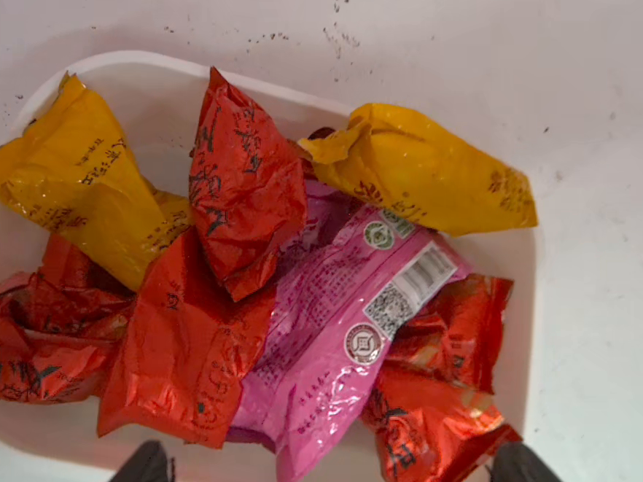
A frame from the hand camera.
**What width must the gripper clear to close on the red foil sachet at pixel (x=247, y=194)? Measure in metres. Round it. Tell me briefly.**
Best guess: 0.05m.

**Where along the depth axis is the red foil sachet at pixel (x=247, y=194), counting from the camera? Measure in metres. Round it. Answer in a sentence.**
It's roughly 0.19m from the lens.

